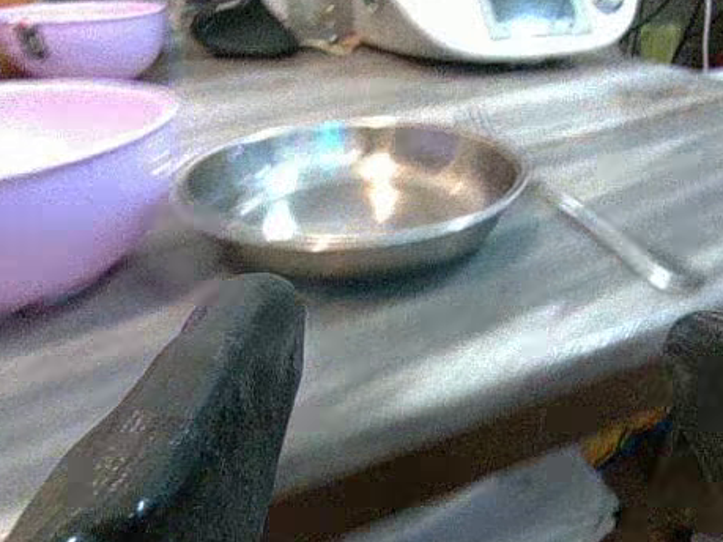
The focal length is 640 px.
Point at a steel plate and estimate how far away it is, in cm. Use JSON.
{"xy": [353, 193], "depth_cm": 32.5}
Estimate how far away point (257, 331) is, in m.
0.081
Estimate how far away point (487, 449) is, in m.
0.228
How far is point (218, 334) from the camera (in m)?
0.077
